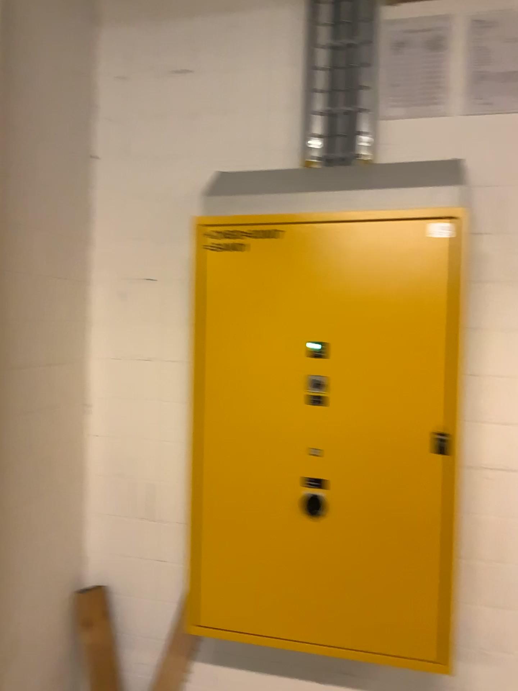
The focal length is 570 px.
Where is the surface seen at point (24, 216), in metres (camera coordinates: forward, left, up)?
(1.70, 0.69, 0.36)

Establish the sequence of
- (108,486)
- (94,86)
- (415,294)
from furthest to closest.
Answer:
(108,486)
(94,86)
(415,294)

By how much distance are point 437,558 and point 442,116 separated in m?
1.37

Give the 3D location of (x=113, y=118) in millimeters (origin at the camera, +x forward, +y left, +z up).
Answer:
(2191, 552, 836)

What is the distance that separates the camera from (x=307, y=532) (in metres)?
1.70

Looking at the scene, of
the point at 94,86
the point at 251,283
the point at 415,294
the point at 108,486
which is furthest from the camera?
the point at 108,486

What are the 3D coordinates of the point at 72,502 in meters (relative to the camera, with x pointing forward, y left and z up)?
(2.01, 0.65, -0.57)

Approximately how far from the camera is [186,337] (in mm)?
2137

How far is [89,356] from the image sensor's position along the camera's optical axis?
2.11 m

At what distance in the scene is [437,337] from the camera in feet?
5.23

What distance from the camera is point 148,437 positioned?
86.1 inches

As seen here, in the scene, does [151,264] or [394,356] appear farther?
[151,264]

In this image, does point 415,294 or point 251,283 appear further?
point 251,283

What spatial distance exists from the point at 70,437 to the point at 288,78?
1.47 meters

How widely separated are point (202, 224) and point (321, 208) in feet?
1.32

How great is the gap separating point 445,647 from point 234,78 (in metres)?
1.96

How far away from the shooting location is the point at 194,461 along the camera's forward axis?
213 centimetres

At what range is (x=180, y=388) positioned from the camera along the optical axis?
7.04ft

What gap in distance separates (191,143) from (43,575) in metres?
1.57

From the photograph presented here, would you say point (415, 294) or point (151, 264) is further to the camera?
point (151, 264)

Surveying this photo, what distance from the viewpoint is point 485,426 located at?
6.11 feet

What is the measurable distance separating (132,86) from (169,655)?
2166 mm

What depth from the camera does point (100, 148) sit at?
2145 millimetres
